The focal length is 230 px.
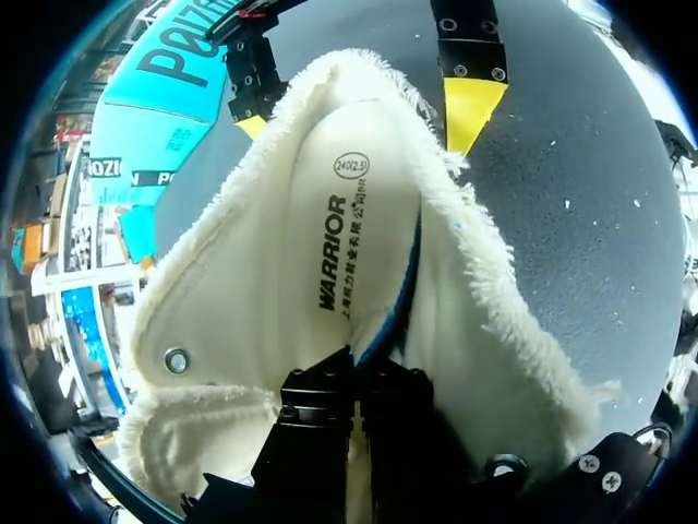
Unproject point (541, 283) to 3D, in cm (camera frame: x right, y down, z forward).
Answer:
(8.2, 0.7, 7.7)

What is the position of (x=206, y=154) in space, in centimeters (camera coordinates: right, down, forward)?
(-16.7, -12.8, 19.6)

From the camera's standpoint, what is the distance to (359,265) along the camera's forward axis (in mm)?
90

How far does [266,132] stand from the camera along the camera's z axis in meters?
0.07

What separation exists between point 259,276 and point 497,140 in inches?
4.69

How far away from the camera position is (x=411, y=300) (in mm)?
85

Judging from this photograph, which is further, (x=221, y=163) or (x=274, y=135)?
(x=221, y=163)

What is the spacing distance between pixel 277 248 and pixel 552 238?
4.63 inches

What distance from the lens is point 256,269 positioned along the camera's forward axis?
8.0 cm

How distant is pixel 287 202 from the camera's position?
8.6cm

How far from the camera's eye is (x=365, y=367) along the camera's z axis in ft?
0.28

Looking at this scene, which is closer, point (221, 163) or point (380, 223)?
point (380, 223)

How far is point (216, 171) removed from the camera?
183mm

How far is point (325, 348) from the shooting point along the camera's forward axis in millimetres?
97

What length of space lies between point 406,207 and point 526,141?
0.234ft

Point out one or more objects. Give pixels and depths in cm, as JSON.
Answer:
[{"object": "insole", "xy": [327, 229], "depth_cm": 8.9}]
